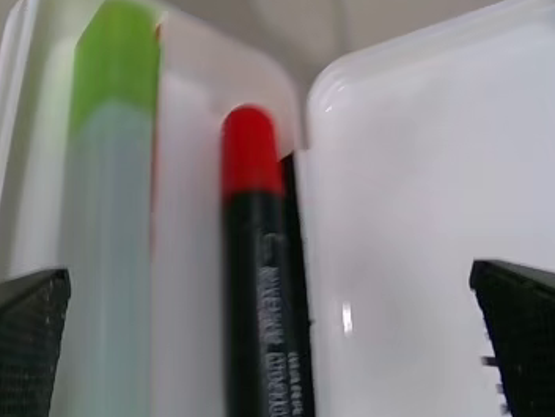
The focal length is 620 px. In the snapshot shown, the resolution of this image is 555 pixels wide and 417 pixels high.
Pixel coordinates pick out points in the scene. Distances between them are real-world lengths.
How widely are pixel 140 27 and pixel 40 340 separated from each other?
93 mm

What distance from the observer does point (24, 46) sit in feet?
0.504

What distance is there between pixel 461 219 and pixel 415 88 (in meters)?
0.044

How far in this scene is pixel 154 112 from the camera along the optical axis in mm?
149

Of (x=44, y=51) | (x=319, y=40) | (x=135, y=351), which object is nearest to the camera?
(x=135, y=351)

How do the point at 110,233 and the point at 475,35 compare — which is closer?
the point at 110,233

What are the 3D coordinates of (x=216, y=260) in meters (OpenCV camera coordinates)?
(-0.017, 0.015, 0.174)

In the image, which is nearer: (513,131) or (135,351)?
(135,351)

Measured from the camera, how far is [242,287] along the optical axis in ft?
0.501

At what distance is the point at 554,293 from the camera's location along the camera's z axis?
8.2 cm

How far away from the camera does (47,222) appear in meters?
0.145

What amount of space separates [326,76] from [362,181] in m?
0.041

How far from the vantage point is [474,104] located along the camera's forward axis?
176 mm

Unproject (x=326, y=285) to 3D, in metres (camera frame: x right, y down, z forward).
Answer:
(0.013, 0.021, 0.171)

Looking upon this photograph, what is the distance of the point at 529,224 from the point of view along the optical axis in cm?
15.6

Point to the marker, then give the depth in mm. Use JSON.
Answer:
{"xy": [263, 413], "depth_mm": 138}

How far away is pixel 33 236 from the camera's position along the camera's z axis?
0.465 ft

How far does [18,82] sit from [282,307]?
3.38 inches
